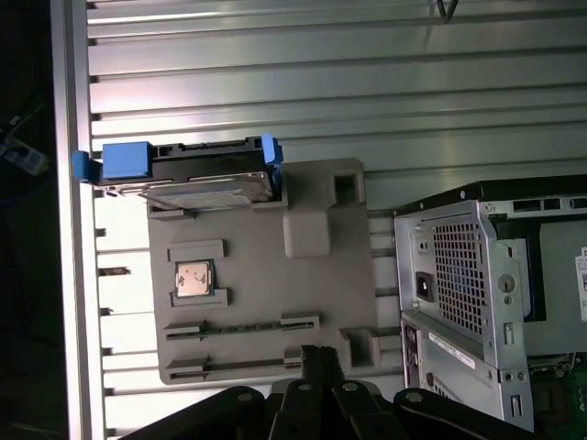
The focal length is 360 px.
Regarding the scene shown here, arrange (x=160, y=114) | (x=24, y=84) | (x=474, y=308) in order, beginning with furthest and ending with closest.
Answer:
(x=24, y=84) → (x=160, y=114) → (x=474, y=308)

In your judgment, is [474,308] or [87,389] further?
[87,389]

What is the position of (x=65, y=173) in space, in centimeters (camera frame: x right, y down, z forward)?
(-23.2, -5.2, 36.6)

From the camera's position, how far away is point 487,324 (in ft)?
0.653

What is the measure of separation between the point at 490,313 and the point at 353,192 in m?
0.180

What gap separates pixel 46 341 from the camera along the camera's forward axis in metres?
1.134

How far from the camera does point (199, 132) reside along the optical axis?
1.218 feet

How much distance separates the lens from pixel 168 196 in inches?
10.11

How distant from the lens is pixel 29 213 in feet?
3.772

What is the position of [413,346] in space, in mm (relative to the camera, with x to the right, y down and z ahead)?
(109, 111, 327)

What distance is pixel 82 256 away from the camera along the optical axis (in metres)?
0.366

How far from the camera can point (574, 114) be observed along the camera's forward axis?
0.377m

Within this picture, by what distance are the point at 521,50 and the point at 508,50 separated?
14mm

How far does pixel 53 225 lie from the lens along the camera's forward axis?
45.31 inches

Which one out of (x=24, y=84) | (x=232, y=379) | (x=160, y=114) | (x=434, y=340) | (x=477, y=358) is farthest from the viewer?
(x=24, y=84)

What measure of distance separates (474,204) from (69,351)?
386 mm

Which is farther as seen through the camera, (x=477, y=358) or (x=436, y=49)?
(x=436, y=49)

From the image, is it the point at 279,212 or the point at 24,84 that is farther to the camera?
the point at 24,84

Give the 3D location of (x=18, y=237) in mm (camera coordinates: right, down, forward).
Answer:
(-876, 42, 1143)

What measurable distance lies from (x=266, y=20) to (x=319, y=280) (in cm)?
27.5

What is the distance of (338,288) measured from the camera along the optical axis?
35.9 cm

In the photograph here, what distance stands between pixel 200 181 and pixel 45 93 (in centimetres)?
129.4

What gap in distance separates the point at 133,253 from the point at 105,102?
0.522 ft
